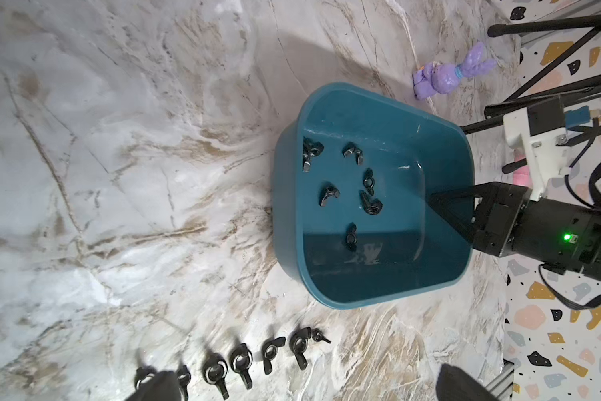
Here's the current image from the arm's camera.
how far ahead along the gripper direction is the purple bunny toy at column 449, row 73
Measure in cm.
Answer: 31.4 cm.
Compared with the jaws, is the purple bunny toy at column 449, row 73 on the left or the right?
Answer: Easy: right.
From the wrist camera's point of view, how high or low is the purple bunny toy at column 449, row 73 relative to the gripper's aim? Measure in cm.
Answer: Go 9.9 cm up.
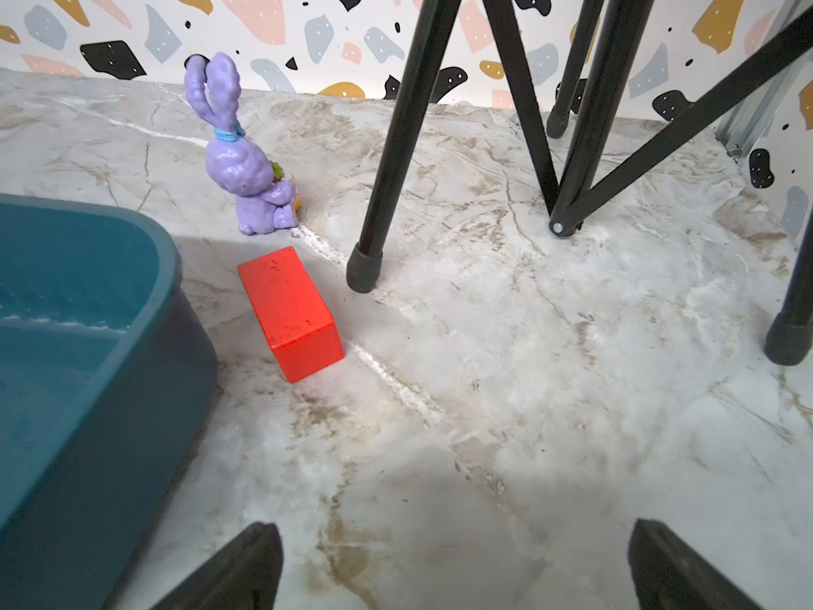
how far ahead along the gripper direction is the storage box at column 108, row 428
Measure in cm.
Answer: 2.1 cm.
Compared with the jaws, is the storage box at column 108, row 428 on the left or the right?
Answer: Easy: left.
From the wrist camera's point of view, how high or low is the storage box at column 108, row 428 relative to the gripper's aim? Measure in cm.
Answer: Go 1.5 cm up.
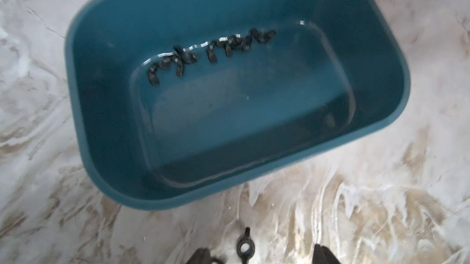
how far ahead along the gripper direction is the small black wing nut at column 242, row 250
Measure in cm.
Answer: 5.7 cm.
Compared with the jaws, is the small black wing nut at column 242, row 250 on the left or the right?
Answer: Easy: left.
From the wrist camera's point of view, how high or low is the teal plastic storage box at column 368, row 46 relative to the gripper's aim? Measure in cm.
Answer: Go 7.6 cm up.
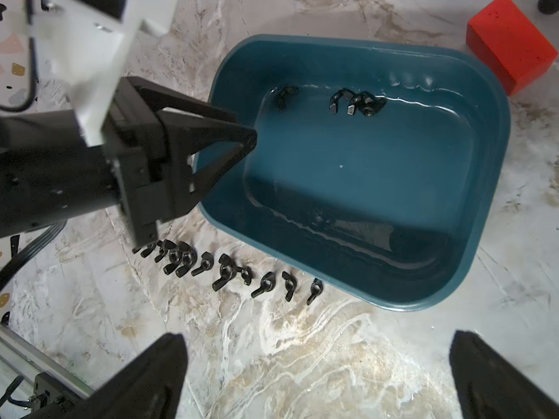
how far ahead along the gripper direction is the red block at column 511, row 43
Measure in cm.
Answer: 15.7 cm.
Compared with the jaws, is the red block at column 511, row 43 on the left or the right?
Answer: Easy: right.
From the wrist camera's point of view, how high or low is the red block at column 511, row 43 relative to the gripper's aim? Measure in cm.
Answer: Go 8.3 cm up.
